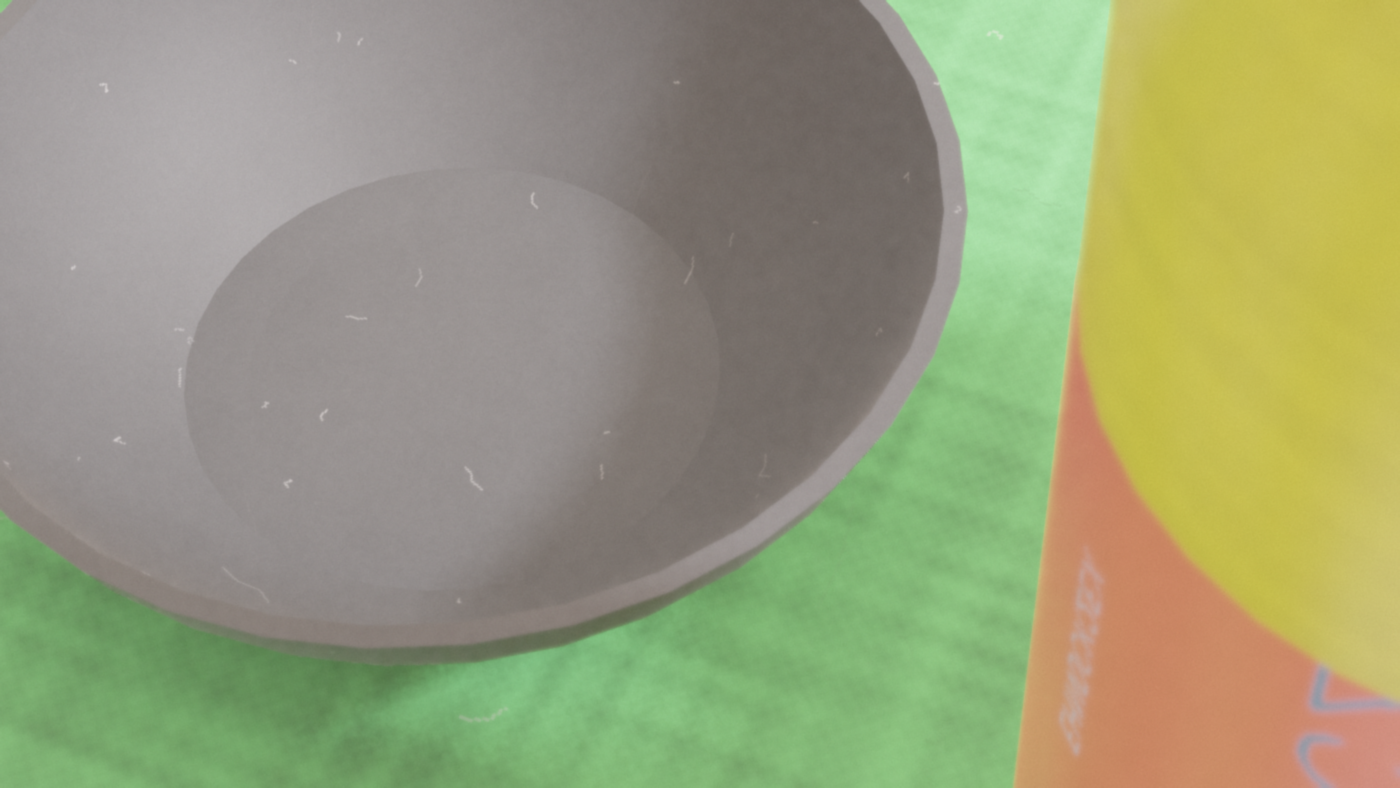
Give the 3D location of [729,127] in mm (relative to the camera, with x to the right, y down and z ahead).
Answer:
(4, -36, 425)

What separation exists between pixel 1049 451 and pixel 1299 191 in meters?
0.225

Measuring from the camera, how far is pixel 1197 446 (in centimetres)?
21.0

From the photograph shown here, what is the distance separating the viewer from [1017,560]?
40.0 centimetres

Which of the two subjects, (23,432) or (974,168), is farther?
(974,168)

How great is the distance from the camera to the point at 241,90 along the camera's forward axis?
43.1 cm

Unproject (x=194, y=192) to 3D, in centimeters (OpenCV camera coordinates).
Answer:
(-6.9, -2.8, 42.6)

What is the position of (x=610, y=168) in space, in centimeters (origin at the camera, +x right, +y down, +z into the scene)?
(-1.2, -3.1, 43.3)

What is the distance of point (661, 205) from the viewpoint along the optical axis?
1.408 feet

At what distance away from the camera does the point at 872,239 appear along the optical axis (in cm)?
40.3

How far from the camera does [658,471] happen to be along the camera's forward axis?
40.4cm

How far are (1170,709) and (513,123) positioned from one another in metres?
0.222

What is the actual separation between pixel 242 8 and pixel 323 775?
0.112 metres

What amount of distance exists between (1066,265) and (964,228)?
51 millimetres

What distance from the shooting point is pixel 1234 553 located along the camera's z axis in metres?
0.213

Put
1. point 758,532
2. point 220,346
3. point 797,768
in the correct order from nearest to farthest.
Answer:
point 758,532
point 797,768
point 220,346

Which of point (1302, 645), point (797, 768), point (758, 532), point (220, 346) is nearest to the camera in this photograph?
point (1302, 645)

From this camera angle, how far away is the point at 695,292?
16.62 inches

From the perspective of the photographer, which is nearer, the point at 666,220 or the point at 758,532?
the point at 758,532

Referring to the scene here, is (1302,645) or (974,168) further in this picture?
(974,168)

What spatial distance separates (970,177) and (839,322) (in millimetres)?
48

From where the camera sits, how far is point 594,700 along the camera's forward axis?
1.273 feet

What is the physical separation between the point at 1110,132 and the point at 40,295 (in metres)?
0.225
